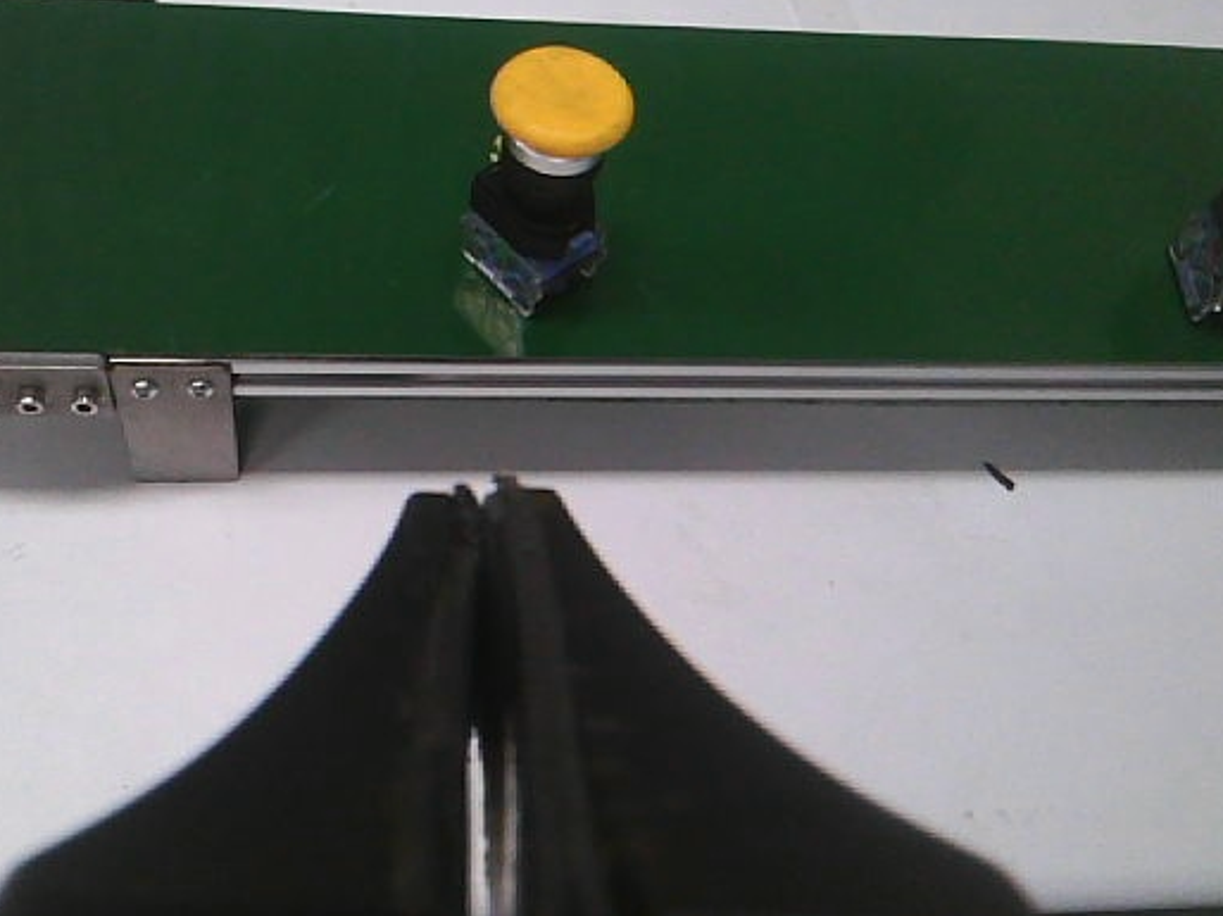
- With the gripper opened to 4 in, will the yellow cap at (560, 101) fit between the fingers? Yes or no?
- Yes.
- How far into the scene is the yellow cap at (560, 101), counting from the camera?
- That's 30.8 cm.
